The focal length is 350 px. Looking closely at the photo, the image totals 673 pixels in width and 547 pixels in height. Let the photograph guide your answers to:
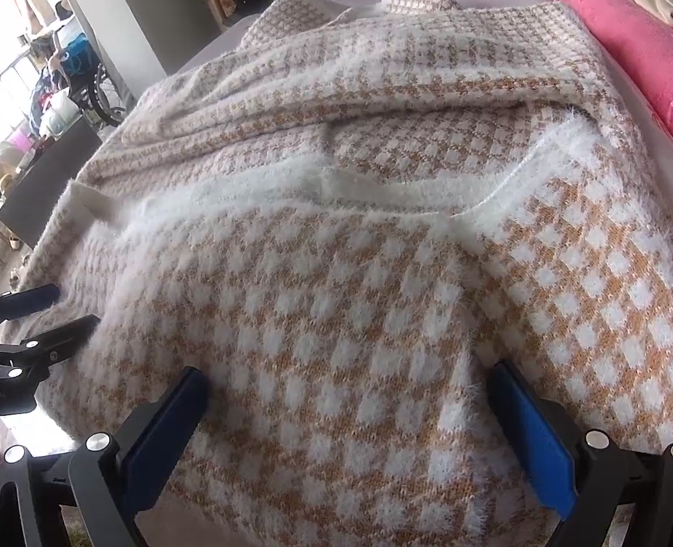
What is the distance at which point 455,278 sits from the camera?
112 millimetres

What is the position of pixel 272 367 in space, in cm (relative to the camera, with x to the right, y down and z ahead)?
(-2.1, 3.2, 11.3)

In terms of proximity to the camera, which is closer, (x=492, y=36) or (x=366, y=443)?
(x=366, y=443)

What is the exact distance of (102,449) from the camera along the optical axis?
0.201ft

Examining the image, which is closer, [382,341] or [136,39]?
[382,341]

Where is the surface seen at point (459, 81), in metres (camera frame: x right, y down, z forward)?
(0.066, -0.104, 0.160)

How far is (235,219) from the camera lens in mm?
143

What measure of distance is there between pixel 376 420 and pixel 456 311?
42 millimetres

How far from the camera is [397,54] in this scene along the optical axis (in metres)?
0.181

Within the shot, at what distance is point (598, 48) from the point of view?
153 millimetres

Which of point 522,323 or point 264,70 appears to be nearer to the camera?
point 522,323

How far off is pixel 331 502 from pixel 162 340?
0.089 metres

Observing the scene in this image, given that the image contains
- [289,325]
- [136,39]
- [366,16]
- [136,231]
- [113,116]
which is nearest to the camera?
[289,325]

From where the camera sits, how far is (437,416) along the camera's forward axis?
0.094m

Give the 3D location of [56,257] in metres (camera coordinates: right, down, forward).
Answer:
(-0.234, -0.013, 0.222)

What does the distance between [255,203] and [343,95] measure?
3.39 inches

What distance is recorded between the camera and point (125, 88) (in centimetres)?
137.6

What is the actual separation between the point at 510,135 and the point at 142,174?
27.9 cm

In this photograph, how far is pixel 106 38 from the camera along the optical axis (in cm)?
110.0

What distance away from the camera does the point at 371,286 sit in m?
0.118

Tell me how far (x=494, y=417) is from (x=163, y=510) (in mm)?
149

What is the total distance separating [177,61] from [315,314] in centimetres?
174.1

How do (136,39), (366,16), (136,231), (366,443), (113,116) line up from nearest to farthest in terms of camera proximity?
(366,443), (136,231), (366,16), (136,39), (113,116)
